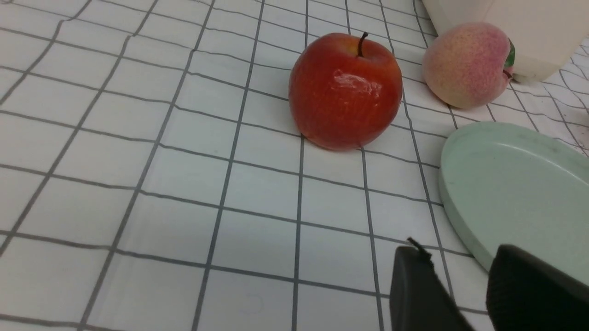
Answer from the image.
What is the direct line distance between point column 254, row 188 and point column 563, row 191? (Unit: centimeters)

Roughly 26.0 centimeters in a straight line.

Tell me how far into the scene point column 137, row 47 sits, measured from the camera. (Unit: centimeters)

Depth: 32.2 centimeters.

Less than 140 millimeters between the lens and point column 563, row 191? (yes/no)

no

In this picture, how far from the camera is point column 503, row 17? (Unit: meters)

Its depth is about 0.394 meters.

